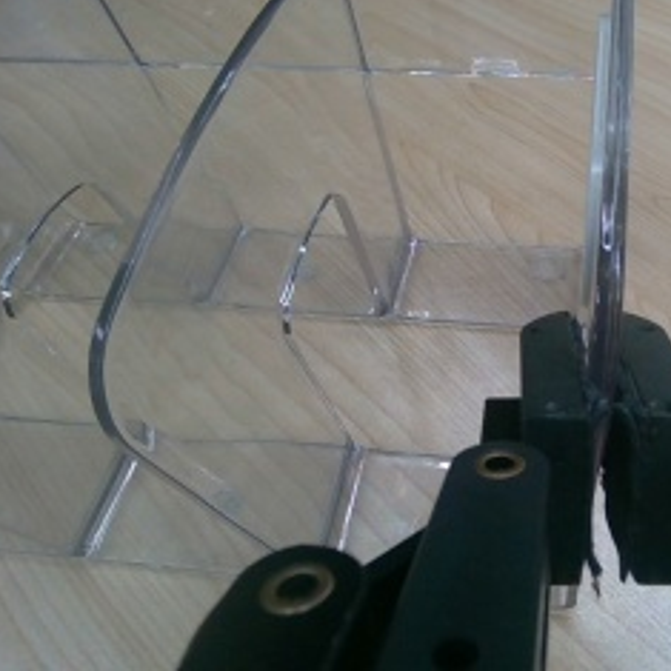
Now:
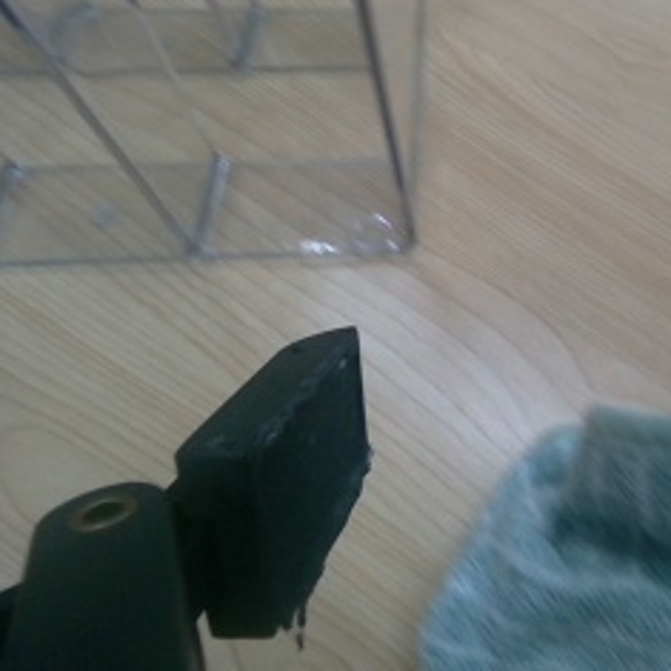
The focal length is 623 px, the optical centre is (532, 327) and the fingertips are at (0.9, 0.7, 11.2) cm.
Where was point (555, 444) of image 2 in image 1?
out of view
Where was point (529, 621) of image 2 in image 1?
out of view
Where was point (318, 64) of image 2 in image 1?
[469, 318]
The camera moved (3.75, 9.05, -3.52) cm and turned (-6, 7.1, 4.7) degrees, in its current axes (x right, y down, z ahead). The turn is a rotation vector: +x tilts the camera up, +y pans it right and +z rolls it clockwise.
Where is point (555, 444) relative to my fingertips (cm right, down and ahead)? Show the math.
In image 1: out of view, so can't triangulate
Estimated depth: about 18.8 cm
Right of the camera = (x - centre x) * depth / focal length = (555 - 532) * 18.8 / 623 = 0.7 cm
Down from the camera = (y - centre y) * depth / focal length = (444 - 327) * 18.8 / 623 = 3.5 cm
Offset = (right, down, depth) - fingertips = (0.7, 3.5, 18.8) - (0.9, 0.7, 11.2) = (-0.2, 2.8, 7.6) cm
Is that point where the fingertips would close? no
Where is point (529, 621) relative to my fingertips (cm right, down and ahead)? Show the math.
In image 1: out of view, so can't triangulate
Estimated depth: about 14.1 cm
Right of the camera = (x - centre x) * depth / focal length = (529 - 532) * 14.1 / 623 = -0.1 cm
Down from the camera = (y - centre y) * depth / focal length = (621 - 327) * 14.1 / 623 = 6.7 cm
Offset = (right, down, depth) - fingertips = (-0.1, 6.7, 14.1) - (0.9, 0.7, 11.2) = (-1.0, 6.0, 2.9) cm
Is that point where the fingertips would close? no
